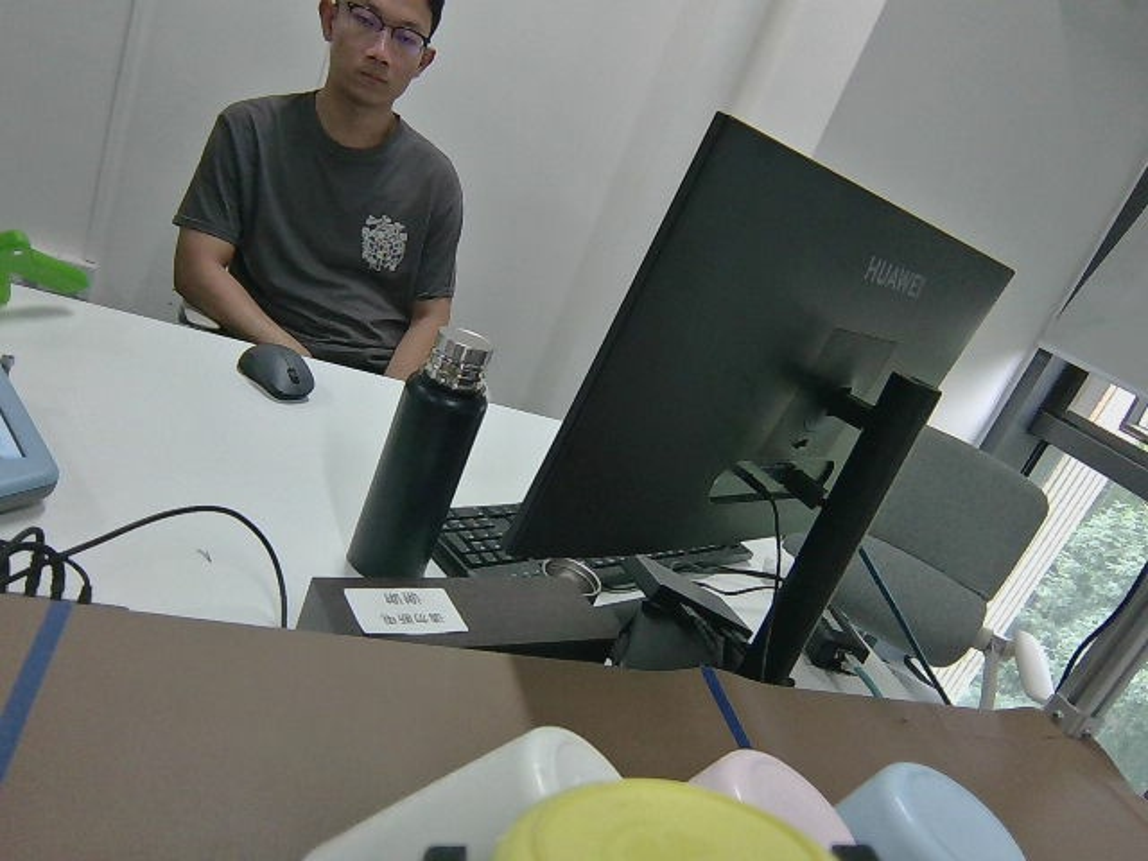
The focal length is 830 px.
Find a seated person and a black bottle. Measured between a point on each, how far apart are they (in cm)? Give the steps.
Seated person: at (334, 217), depth ≈ 148.0 cm
Black bottle: at (417, 458), depth ≈ 67.4 cm
Gap in the image plane ≈ 50.1 cm
Depth gap = 148.0 - 67.4 = 80.6 cm
Total distance = √(gap in the image plane² + depth gap²) = √(50.1² + 80.6²) = 94.9 cm
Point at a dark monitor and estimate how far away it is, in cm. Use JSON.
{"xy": [754, 361], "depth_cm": 59.8}
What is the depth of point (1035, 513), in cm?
157.8
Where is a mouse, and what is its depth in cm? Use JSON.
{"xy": [273, 372], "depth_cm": 97.3}
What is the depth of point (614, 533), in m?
0.62
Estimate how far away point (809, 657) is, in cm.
87.8
